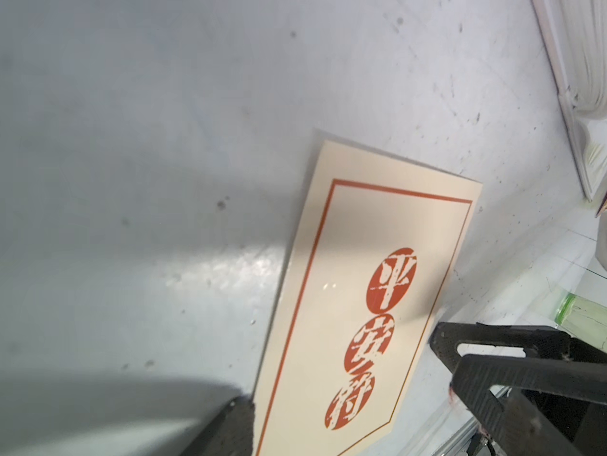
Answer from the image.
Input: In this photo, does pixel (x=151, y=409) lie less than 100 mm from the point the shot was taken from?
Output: yes
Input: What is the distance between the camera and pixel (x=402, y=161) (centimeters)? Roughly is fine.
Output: 10 cm
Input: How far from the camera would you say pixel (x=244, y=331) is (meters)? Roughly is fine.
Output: 0.09 m
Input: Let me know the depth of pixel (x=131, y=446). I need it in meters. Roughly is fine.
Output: 0.08 m
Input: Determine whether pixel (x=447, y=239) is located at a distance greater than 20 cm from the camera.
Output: no
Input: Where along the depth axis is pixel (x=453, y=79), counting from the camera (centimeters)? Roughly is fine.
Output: 10 cm
